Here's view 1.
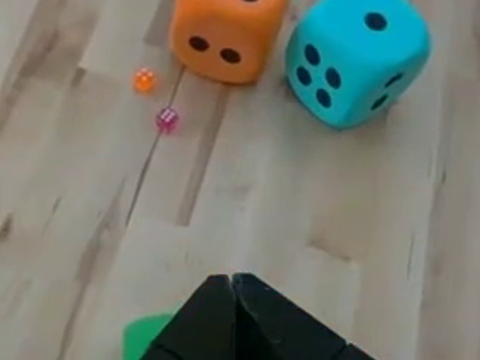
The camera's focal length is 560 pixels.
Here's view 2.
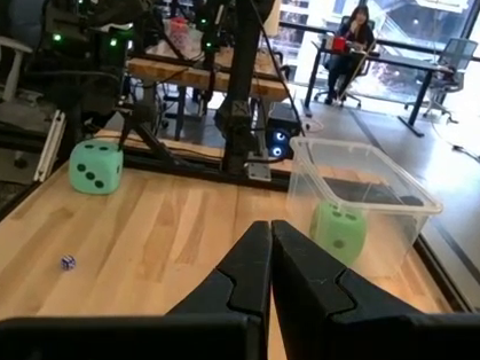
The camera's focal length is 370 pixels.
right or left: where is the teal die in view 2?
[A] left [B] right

A

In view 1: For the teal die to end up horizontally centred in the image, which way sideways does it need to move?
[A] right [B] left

B

